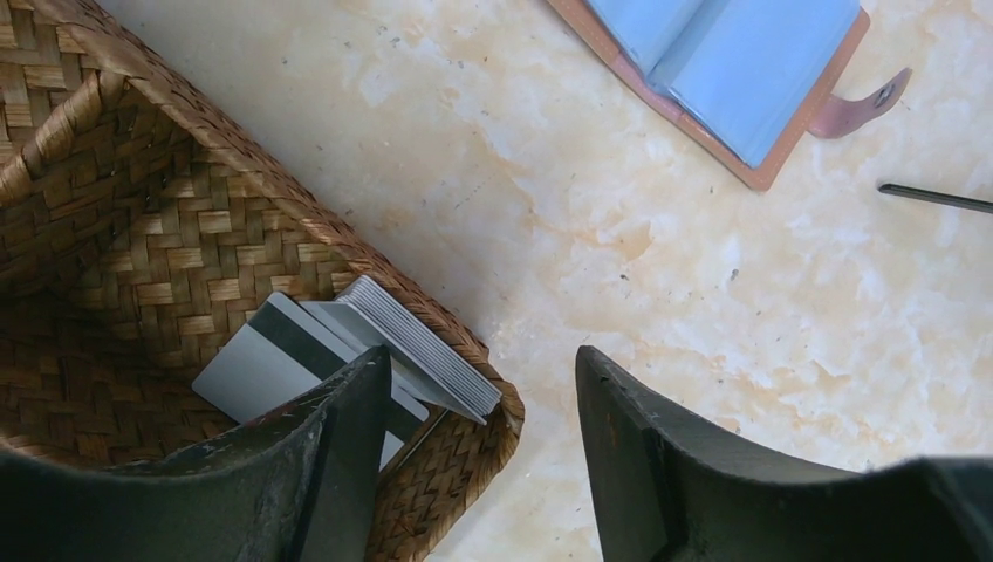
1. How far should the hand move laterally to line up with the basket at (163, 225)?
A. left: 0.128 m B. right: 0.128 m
A
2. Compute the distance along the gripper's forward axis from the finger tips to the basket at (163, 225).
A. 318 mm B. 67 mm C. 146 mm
B
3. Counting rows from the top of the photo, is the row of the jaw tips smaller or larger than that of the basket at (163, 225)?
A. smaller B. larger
B
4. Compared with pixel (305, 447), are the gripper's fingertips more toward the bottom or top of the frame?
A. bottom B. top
B
